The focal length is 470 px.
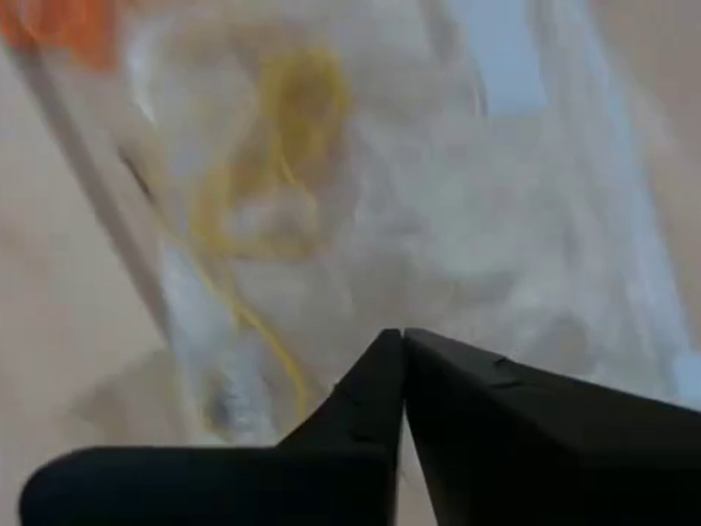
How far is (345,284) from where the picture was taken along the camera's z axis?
150 mm

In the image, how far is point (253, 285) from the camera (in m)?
0.151

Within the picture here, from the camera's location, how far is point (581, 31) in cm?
16.2

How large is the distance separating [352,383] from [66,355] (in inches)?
4.72

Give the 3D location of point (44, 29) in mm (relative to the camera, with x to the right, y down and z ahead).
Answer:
(-107, -81, 166)

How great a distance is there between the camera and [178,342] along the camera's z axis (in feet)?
0.488

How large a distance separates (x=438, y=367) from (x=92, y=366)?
12.0cm

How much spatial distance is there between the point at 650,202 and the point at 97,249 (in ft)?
0.592

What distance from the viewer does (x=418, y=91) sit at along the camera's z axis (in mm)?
160

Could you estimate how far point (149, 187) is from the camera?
0.157 m

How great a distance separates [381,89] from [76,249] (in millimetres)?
114

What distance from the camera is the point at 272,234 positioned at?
0.153 meters

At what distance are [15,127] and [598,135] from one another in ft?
0.644

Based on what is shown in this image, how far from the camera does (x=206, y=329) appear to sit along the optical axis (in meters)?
0.149

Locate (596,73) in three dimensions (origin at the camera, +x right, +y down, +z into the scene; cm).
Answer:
(8.3, -6.4, 15.9)

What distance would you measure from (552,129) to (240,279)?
0.114 meters

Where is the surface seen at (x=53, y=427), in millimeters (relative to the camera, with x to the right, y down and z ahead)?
(-92, 51, 146)

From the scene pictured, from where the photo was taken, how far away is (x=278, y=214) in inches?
6.08
